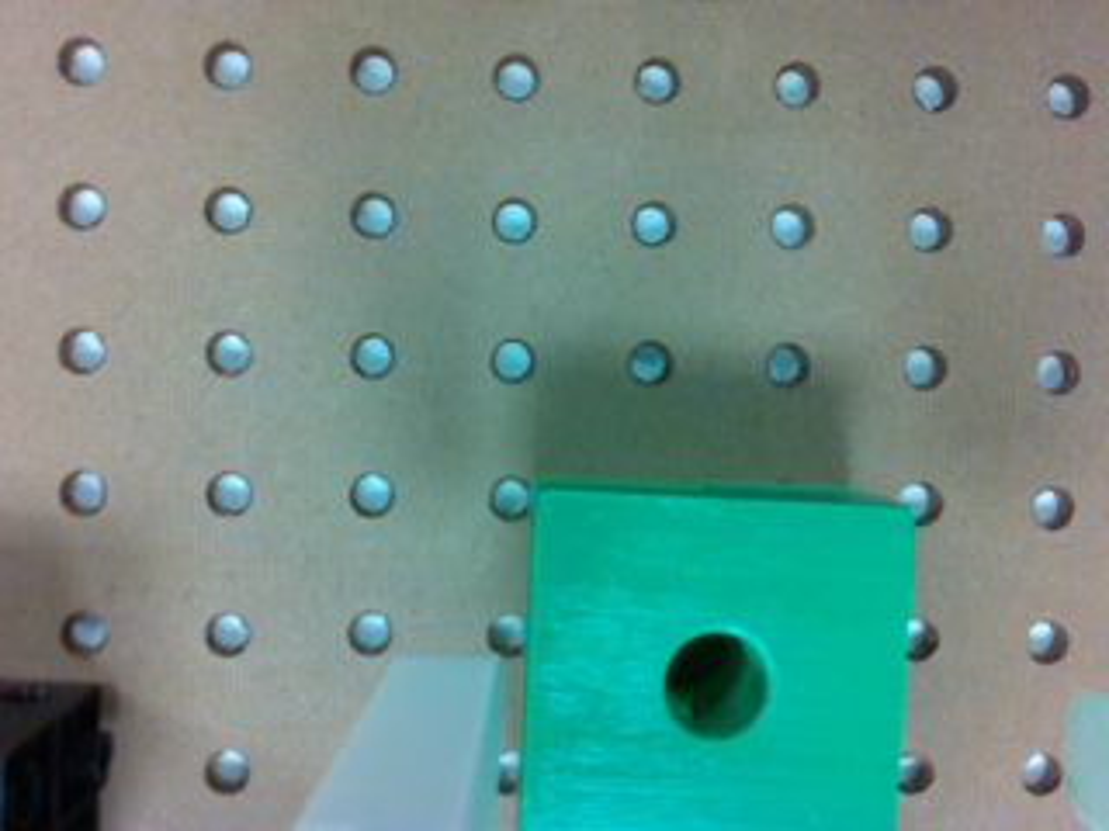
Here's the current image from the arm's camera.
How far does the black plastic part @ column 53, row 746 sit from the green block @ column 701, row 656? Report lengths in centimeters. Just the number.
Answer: 10.9
